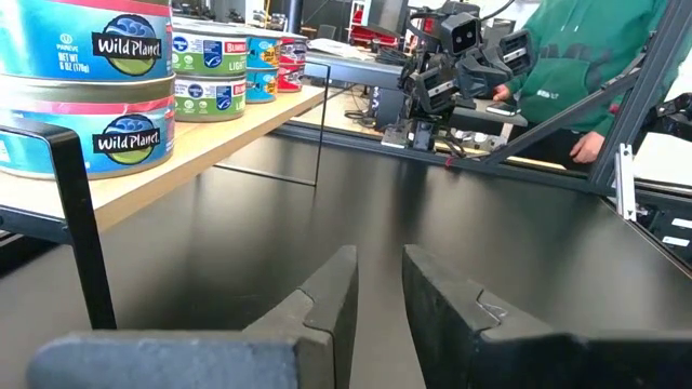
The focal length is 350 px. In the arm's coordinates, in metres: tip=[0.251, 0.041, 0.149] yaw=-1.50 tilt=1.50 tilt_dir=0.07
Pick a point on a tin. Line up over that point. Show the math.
Tin: at (210, 96)
Where the gripper would land: below the image
Error right in the image: about -0.118 m
Error up in the image: about 0.176 m
Image right, in the arm's axes = (cos(yaw), sin(yaw)) = (cos(-1.50), sin(-1.50)) = (0.071, -0.997)
Image up, in the arm's axes = (-sin(yaw), cos(yaw)) = (0.997, 0.071)
Move = error right * image right + error up * image up = -0.118 * (0.071, -0.997) + 0.176 * (0.997, 0.071) = (0.167, 0.130) m
New position = tip + move = (0.251, 0.041) + (0.167, 0.130) = (0.418, 0.171) m
Distance to move = sqrt(0.167^2 + 0.130^2) = 0.212 m
Lined up before moving (within 0.02 m)? 0.212 >= 0.02, so no
